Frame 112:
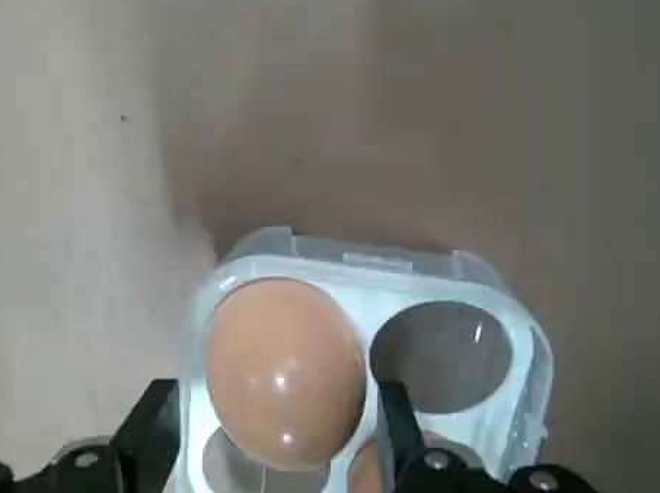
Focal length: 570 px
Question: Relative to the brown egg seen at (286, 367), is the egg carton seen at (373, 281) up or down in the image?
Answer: up

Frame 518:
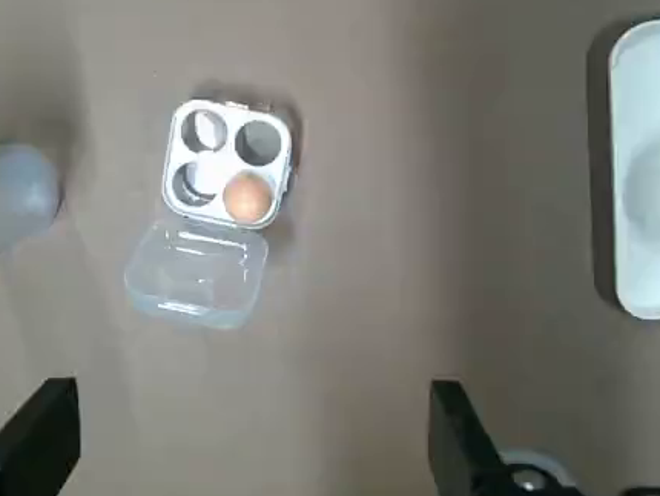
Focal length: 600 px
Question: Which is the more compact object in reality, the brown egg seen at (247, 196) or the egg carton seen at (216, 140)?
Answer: brown egg

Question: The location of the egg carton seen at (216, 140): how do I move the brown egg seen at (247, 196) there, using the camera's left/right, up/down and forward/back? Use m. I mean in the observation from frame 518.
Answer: left 0.029, up 0.048, forward 0.023

